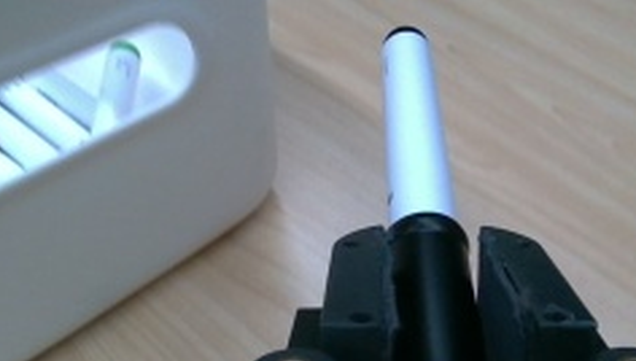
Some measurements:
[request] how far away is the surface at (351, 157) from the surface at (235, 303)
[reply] The straight-line distance between the surface at (235, 303) and the surface at (351, 157) is 0.096 m.
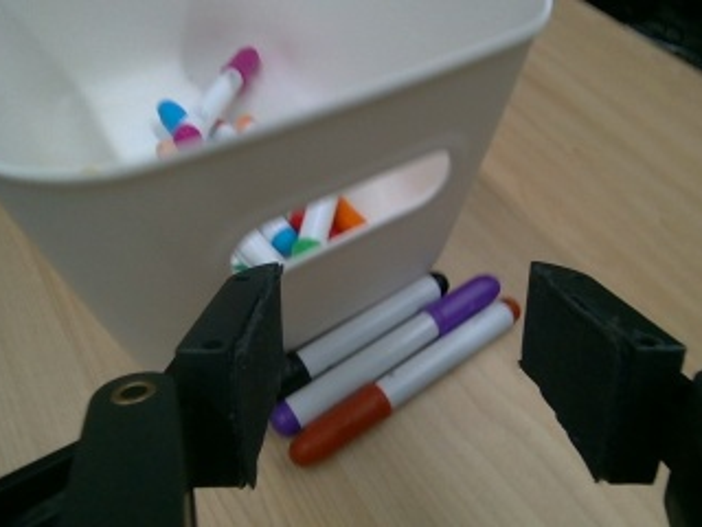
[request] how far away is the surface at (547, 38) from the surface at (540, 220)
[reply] The straight-line distance between the surface at (540, 220) and the surface at (547, 38) is 0.220 m.
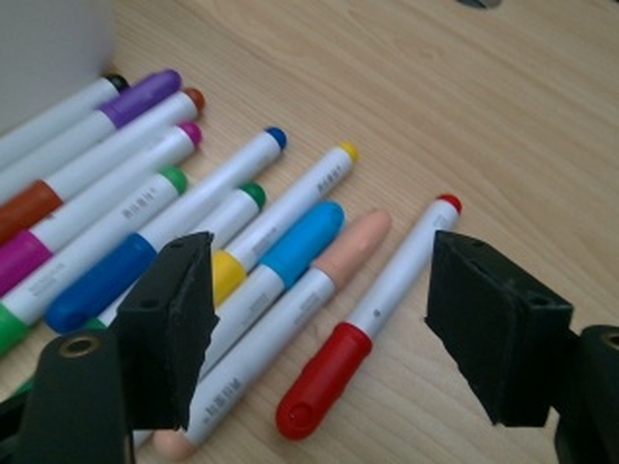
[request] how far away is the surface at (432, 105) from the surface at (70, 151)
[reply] The straight-line distance between the surface at (70, 151) and the surface at (432, 105) is 0.203 m.
